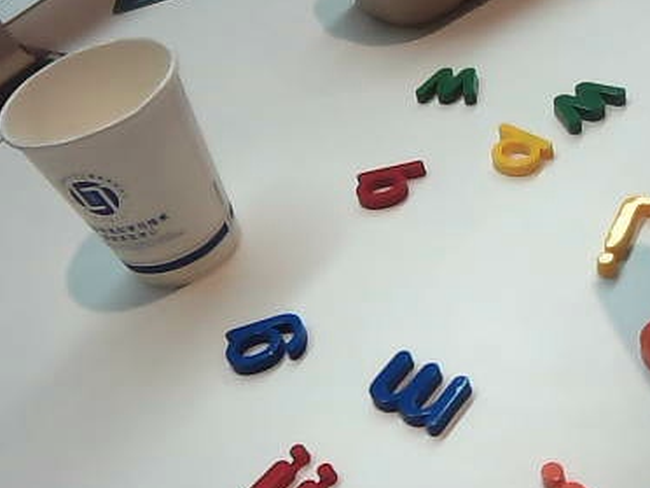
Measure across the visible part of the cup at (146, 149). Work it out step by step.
True size ≈ 6.1 cm
Edges: (78, 214), (190, 108)
Size in pixels = sqrt((190 - 78)^2 + (214 - 108)^2) = 154 px
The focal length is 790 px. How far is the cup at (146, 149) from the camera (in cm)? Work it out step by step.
Distance from the camera = focal length * true size / size in pixels = 790 * 6.1 / 154 = 31.3 cm
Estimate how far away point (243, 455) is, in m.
0.28
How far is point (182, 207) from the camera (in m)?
0.33
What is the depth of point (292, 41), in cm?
48.6
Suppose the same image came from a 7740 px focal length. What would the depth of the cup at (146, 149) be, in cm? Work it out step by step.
Distance from the camera = focal length * true size / size in pixels = 7740 * 6.1 / 154 = 306.6 cm
